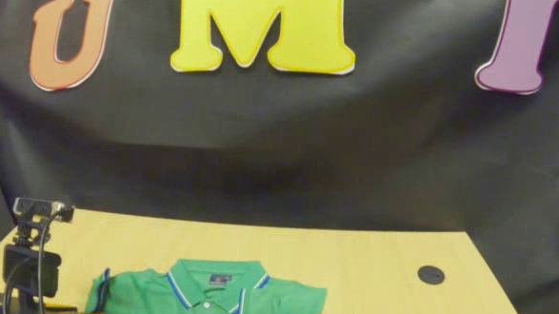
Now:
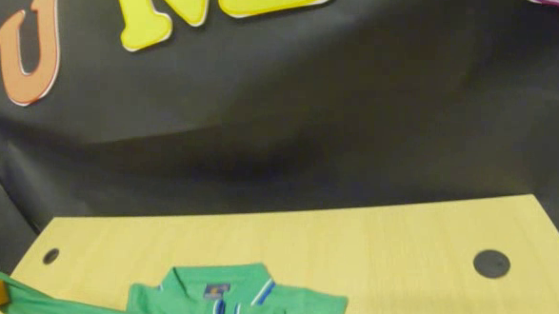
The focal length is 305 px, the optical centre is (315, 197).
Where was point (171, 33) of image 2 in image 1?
[219, 66]
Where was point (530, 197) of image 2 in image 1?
[463, 234]
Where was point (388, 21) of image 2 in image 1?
[382, 95]
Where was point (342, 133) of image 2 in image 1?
[329, 170]
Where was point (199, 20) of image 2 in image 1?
[247, 63]
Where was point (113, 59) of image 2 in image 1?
[156, 72]
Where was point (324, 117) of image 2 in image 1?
[319, 156]
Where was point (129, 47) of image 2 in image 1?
[176, 67]
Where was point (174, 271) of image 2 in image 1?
[181, 262]
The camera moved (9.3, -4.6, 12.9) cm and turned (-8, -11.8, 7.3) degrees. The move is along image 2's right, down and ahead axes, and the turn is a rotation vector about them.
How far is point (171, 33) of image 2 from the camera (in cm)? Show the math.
In image 1: (219, 66)
Lens distortion: too large to triangulate
Depth ≈ 33.5 cm
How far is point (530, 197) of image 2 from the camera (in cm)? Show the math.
In image 1: (463, 234)
Lens distortion: too large to triangulate
Depth ≈ 44.5 cm
